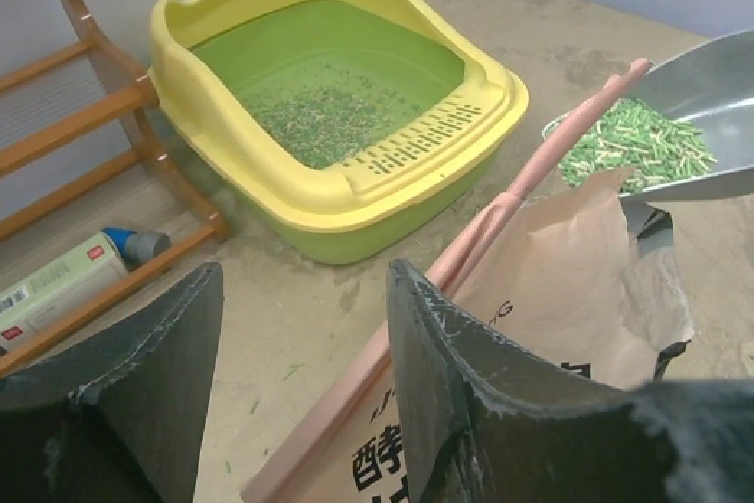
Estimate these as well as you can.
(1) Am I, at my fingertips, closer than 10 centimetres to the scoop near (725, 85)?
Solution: Nope
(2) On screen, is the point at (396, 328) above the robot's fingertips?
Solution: Nope
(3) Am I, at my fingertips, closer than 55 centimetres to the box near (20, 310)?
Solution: Yep
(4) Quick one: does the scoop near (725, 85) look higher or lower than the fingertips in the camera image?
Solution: Higher
